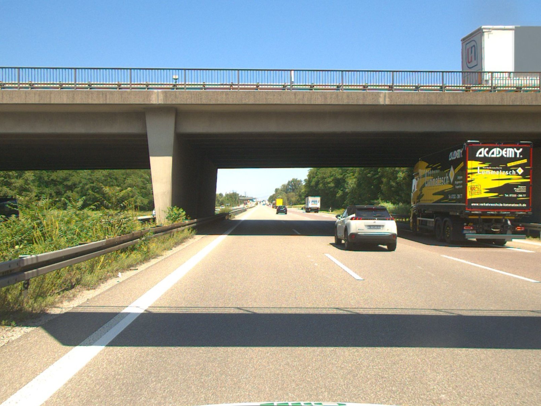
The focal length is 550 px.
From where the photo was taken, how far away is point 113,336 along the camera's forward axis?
6.41m

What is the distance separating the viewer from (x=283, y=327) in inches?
269

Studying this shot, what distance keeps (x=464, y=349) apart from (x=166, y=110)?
21.9m

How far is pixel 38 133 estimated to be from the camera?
85.0ft

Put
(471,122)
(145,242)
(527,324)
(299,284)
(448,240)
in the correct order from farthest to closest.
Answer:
(471,122)
(448,240)
(145,242)
(299,284)
(527,324)

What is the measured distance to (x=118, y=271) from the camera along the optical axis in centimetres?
1196

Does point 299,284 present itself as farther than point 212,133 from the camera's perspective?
No

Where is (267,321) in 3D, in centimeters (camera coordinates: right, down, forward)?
(-4, 151, 726)

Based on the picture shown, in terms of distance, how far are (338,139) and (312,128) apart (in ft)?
19.3

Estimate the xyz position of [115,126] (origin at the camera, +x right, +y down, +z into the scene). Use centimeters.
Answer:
(-745, -350, 2621)

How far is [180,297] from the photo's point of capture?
9.08m

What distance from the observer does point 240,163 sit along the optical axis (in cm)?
4637

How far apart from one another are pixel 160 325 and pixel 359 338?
250 cm

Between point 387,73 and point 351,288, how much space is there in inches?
708

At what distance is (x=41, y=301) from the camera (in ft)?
26.5

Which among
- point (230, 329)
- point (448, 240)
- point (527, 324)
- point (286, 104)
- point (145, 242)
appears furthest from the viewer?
point (286, 104)

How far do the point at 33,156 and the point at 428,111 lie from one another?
1093 inches

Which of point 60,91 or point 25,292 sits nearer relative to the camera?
point 25,292

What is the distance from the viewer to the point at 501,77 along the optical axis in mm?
29309

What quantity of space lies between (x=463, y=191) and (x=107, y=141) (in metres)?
19.8

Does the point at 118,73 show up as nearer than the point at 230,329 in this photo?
No

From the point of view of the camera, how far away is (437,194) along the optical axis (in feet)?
82.0

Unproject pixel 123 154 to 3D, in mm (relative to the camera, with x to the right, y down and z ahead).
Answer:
(-10760, -3412, 40077)
